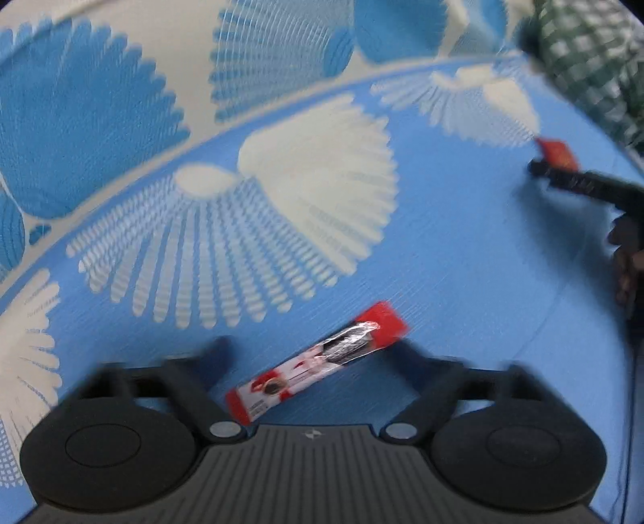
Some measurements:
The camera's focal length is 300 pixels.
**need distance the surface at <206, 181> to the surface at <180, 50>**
9.5 cm.

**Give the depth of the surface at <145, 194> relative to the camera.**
18.0 cm.

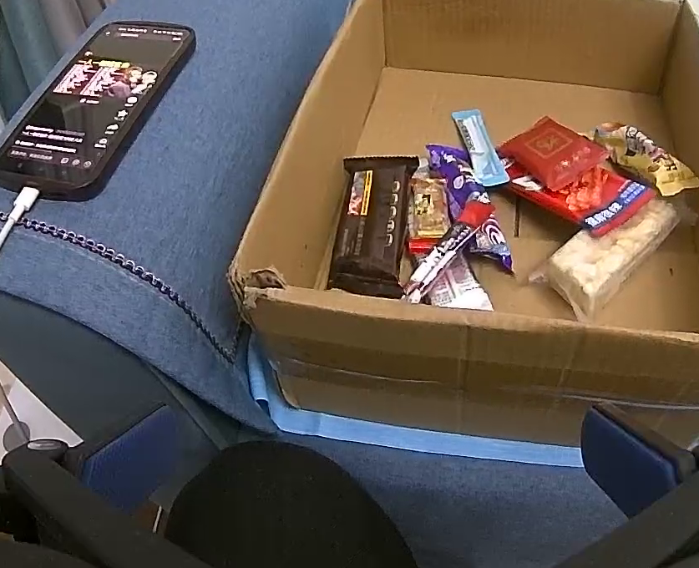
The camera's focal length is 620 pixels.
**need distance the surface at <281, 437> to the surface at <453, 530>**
13.6 cm.

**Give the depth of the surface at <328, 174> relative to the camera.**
43.6 cm.

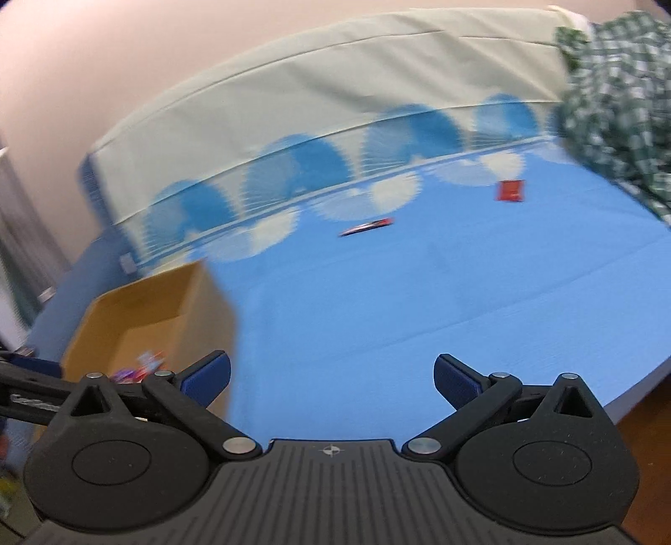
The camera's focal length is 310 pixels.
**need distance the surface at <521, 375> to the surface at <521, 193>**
43.1 cm.

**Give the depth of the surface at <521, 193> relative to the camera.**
56.5 cm.

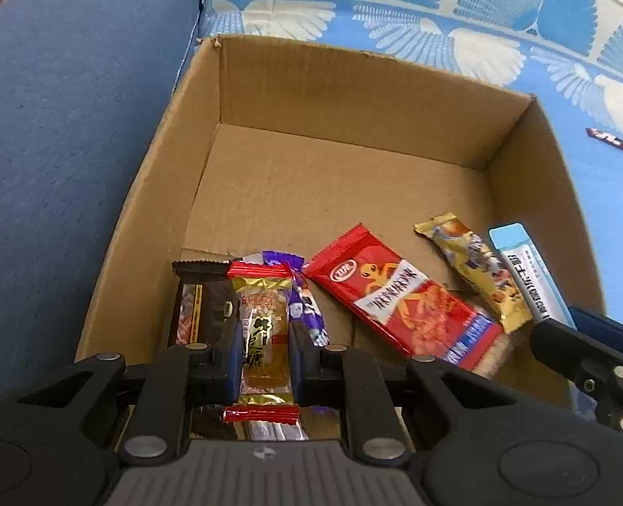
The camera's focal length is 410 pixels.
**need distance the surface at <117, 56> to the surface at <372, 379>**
28.9 cm.

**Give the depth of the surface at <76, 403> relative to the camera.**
6.8 cm.

